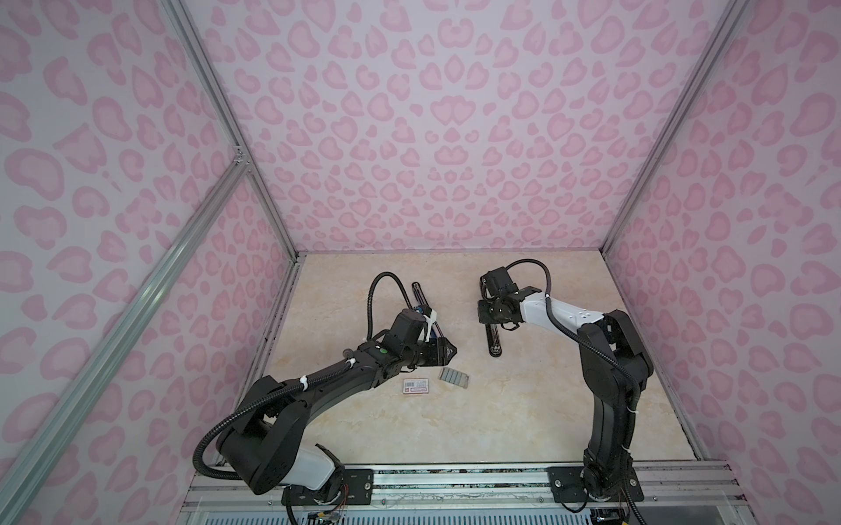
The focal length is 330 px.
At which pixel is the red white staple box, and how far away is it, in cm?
(410, 386), 88.8 cm
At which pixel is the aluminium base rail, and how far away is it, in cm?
(383, 494), 74.4 cm
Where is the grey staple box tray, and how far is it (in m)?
(454, 376), 0.918 m
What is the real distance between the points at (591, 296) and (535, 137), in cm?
55.0
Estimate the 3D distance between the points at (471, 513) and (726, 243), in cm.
85.8
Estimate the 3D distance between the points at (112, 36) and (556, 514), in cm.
127.2
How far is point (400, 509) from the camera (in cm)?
72.2
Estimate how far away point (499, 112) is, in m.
0.89
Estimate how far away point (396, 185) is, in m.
1.06
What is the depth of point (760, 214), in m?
0.70
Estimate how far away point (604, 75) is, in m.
0.82
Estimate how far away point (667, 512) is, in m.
0.73
